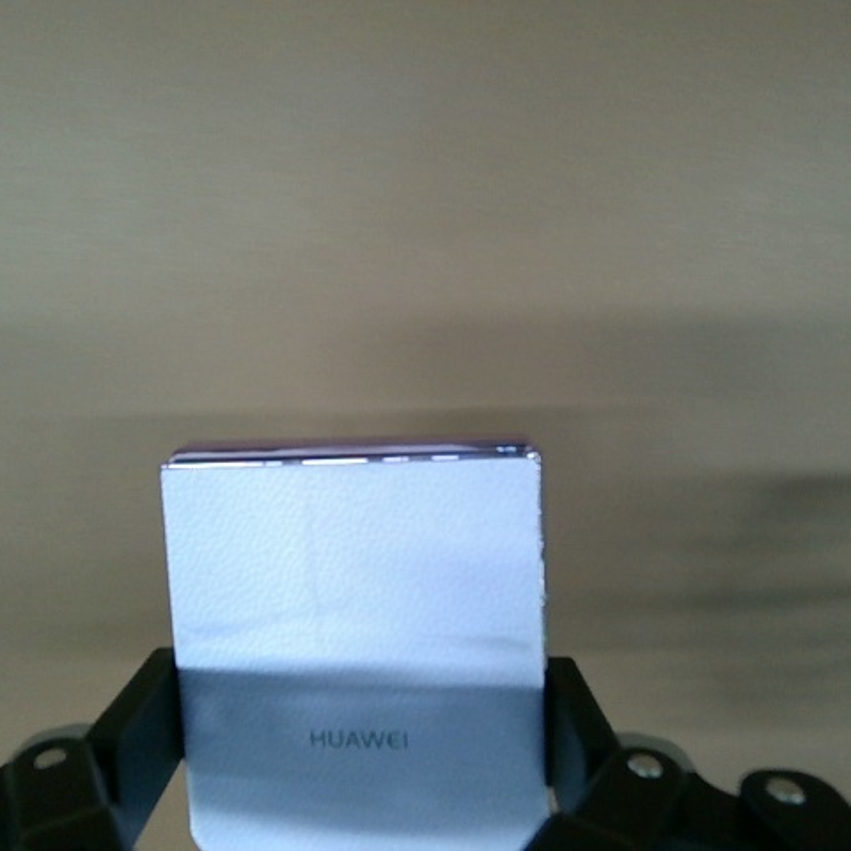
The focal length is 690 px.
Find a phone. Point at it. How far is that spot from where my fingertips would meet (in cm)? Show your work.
Where the fingertips would meet: pixel (372, 678), depth ≈ 16.4 cm
Phone: pixel (355, 584), depth ≈ 13.0 cm
Ahead = object depth − fingertip depth = 13.0 − 16.4 = -3.4 cm
Right of the fingertips ≈ -0.1 cm
Down from the fingertips ≈ -3.0 cm
Straight-line distance = √(ahead² + right² + down²) = √((-3.4)² + (-0.1)² + (-3.0)²) = 4.5 cm
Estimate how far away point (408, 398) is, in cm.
23.6
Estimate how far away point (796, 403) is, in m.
0.238
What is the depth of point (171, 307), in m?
0.229
